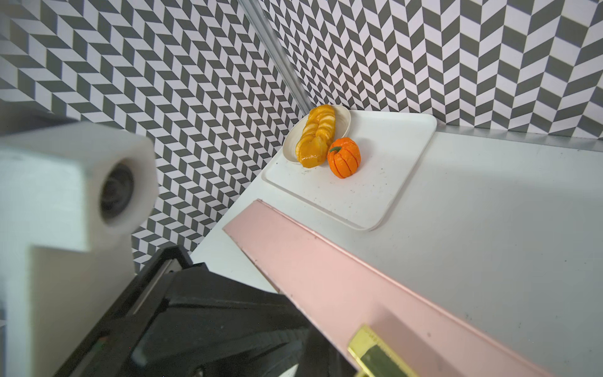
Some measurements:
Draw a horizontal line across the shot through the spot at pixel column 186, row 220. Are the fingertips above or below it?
below
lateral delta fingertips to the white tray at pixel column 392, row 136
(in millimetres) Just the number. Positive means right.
157
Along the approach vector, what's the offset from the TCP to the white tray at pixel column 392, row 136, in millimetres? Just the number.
371
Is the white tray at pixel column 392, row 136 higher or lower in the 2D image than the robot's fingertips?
higher
